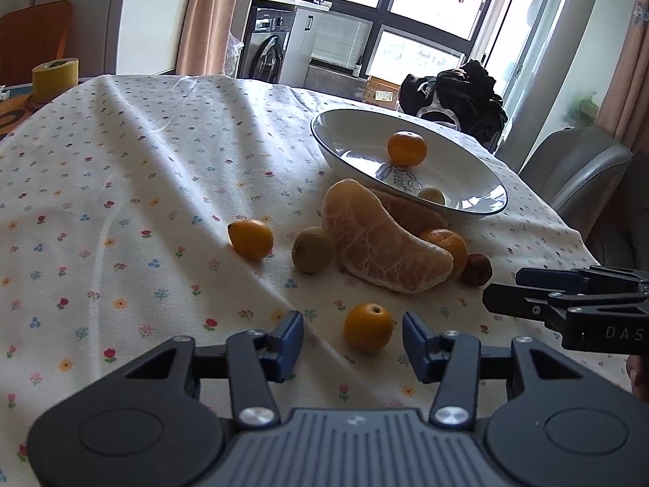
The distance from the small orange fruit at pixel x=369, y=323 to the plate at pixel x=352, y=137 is 25 centimetres.
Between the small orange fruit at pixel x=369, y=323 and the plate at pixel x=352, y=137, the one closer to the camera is the small orange fruit.
